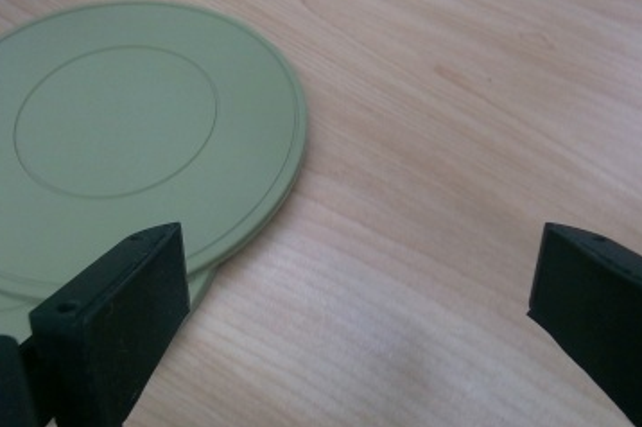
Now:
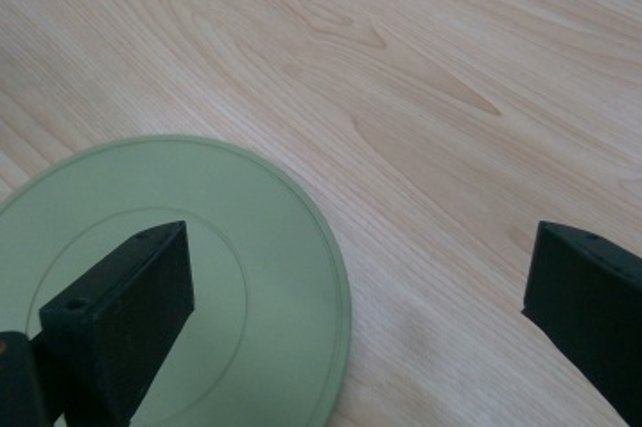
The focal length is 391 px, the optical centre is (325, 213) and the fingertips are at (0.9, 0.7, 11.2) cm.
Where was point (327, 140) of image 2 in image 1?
[279, 11]
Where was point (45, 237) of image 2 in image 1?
[30, 69]
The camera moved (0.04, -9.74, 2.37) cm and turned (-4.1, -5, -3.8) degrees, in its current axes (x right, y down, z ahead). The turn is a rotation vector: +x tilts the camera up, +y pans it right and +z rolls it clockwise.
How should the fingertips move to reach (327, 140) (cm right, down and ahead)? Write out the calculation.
In image 1: (279, 11)
Lens distortion: small
Without the rotation = (279, 11) rotated by (4.1, 5, 3.8) degrees = (327, -26)
Parallax in y = -26 - 140 = -166 px
Pixels from centre = -26 - 213 = -239 px
Depth = (focal length * move down - pixels from centre * move ahead) / parallax = (391 * (-9.74) - (-239) * 2.37) / (-166) = (-3808.34 - (-566.43)) / (-166) = -3241.91 / (-166) = 19.5 cm
Right of the camera = (x - centre x) * depth / focal length = (327 - 325) * 19.5 / 391 = 0.1 cm
Down from the camera = (y - centre y) * depth / focal length = (140 - 213) * 19.5 / 391 = -3.6 cm
From the fingertips = (right, down, depth) - fingertips = (0.1, -3.6, 19.5) - (0.9, 0.7, 11.2) = (-0.8, -4.3, 8.3) cm
Is that point where the fingertips would close? no
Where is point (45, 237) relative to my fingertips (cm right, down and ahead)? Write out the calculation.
In image 1: (30, 69)
Lens distortion: small
Without the rotation = (30, 69) rotated by (4.1, 5, 3.8) degrees = (83, 28)
Parallax in y = 28 - 237 = -209 px
Pixels from centre = 28 - 213 = -185 px
Depth = (focal length * move down - pixels from centre * move ahead) / parallax = (391 * (-9.74) - (-185) * 2.37) / (-209) = (-3808.34 - (-438.45)) / (-209) = -3369.89 / (-209) = 16.1 cm
Right of the camera ~ -11.7 cm
Down from the camera ~ 1.0 cm
From the fingertips = (right, down, depth) - fingertips = (-11.7, 1.0, 16.1) - (0.9, 0.7, 11.2) = (-12.6, 0.3, 4.9) cm
Is that point where the fingertips would close? no
